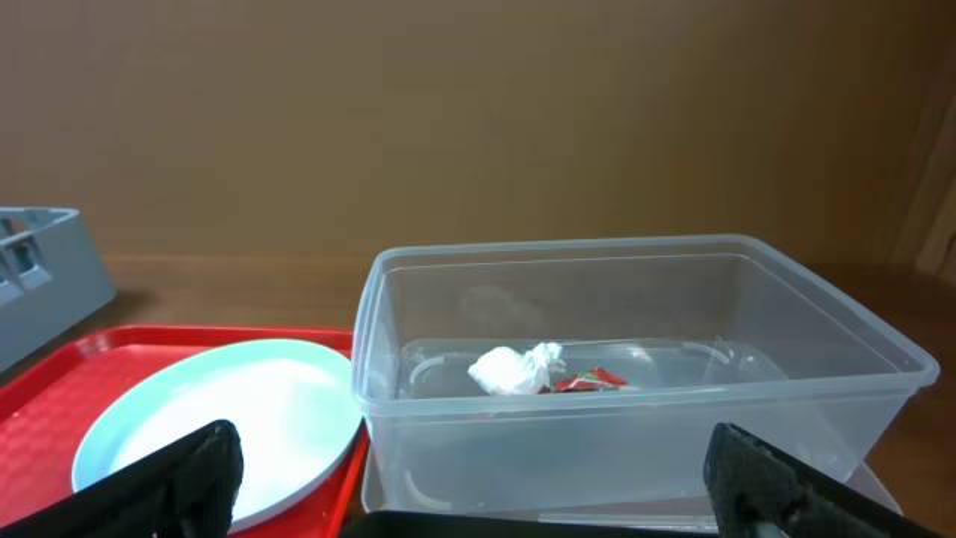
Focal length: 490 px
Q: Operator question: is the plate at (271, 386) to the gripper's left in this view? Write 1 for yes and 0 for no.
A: 1
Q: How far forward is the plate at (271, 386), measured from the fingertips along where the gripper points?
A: around 238 mm
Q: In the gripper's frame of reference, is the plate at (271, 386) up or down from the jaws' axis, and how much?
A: down by 176 mm
